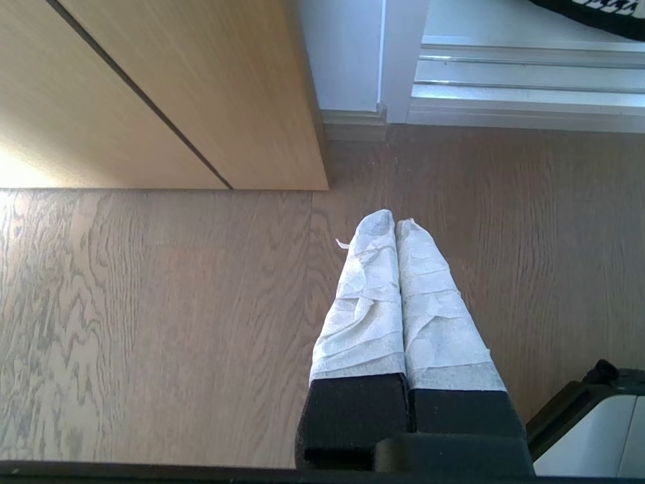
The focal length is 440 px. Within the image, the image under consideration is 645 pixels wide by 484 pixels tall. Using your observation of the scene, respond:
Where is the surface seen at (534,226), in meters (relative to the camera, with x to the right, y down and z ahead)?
(0.358, -0.027, 0.720)

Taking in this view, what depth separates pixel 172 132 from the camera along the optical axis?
53.0 cm

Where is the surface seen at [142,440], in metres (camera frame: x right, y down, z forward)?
(-0.278, 0.309, 0.692)

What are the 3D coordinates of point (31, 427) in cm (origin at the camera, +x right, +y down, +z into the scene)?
(-45.8, 29.3, 71.3)

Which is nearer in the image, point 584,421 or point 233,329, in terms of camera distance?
point 584,421

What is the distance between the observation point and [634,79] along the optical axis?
673mm

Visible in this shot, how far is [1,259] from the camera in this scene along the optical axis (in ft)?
2.521

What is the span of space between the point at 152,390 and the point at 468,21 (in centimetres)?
78.5

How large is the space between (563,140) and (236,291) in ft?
2.030

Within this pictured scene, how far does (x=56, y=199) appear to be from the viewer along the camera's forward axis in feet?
2.544

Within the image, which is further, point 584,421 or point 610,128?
point 610,128

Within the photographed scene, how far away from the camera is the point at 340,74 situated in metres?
0.607

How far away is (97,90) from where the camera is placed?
1.463ft

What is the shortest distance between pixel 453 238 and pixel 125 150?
0.511 meters

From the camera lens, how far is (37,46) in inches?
15.08

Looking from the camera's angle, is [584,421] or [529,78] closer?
[584,421]

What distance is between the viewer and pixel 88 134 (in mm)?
546

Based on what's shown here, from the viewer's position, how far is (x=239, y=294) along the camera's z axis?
28.67 inches

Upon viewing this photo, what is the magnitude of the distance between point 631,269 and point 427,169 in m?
0.375

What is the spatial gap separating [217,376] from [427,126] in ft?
1.800

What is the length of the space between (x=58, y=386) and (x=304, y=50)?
653 millimetres
